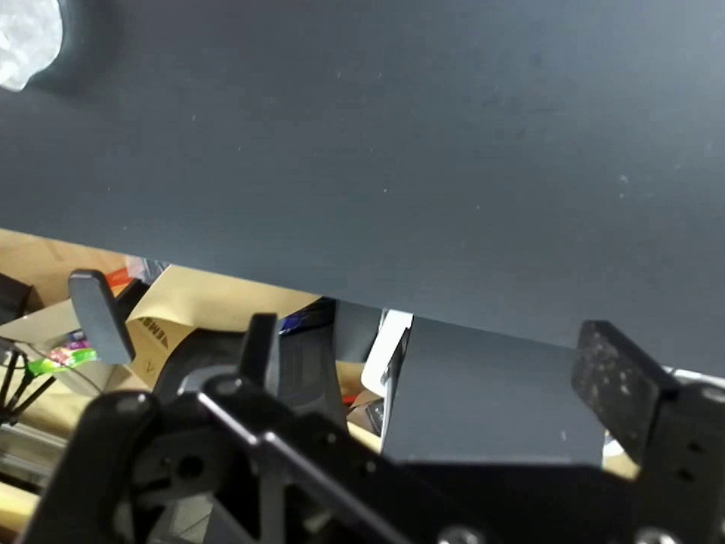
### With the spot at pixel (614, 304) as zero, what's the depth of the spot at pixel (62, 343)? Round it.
36 in

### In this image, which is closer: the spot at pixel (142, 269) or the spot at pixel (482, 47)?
the spot at pixel (482, 47)

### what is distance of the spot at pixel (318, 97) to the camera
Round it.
25 in

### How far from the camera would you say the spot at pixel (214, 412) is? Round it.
4 in

